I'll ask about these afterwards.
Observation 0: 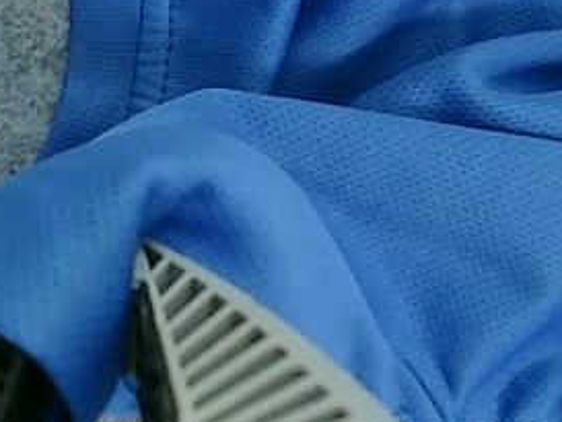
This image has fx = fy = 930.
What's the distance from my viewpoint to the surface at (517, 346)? 18.5 centimetres
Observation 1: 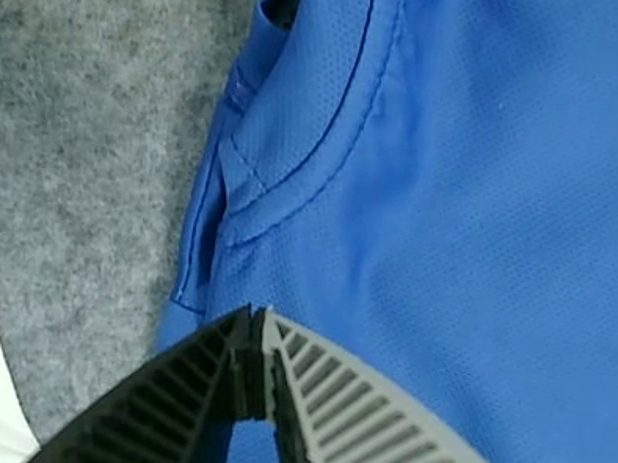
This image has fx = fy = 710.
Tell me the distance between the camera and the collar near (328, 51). 16.7 centimetres
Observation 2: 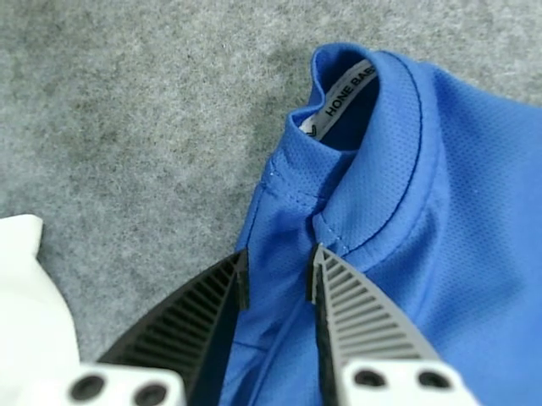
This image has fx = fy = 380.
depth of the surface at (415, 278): 12.3 centimetres
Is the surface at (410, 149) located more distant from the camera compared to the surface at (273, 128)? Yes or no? no
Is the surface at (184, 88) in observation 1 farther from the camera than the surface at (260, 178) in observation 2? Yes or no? yes
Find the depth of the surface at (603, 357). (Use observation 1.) 19.0 centimetres
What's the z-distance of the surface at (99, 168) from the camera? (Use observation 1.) 18.5 centimetres
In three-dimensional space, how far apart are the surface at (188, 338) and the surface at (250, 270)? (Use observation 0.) 3.5 centimetres
